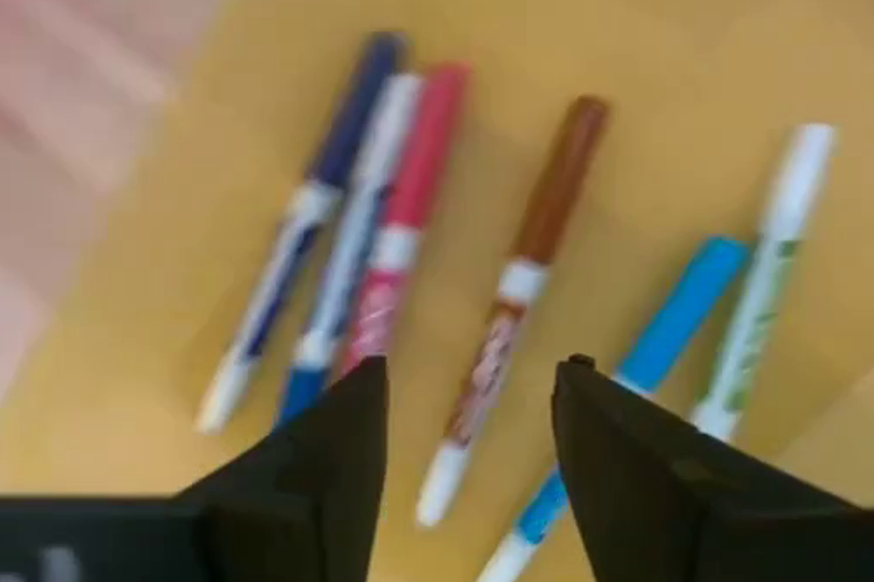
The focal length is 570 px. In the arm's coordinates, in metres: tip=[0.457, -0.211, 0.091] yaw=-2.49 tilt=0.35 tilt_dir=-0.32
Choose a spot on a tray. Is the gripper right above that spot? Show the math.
Tray: at (119, 373)
Where the gripper would land: (496, 352)
Offset right in the picture ≈ -0.137 m
Offset up in the picture ≈ -0.014 m
Picture right, in the arm's axes = (cos(yaw), sin(yaw)) = (cos(-2.49), sin(-2.49)) = (-0.795, -0.606)
Picture up, in the arm's axes = (-sin(yaw), cos(yaw)) = (0.606, -0.795)
Move = offset right × picture right + offset up × picture up = -0.137 × (-0.795, -0.606) + (-0.014) × (0.606, -0.795) = (0.100, 0.094) m
Target = tip + move = (0.457, -0.211) + (0.100, 0.094) = (0.557, -0.117) m
Distance to move = √(0.100² + 0.094²) = 0.137 m
Lined up (within 0.02 m)? 0.137 ≥ 0.02, so no
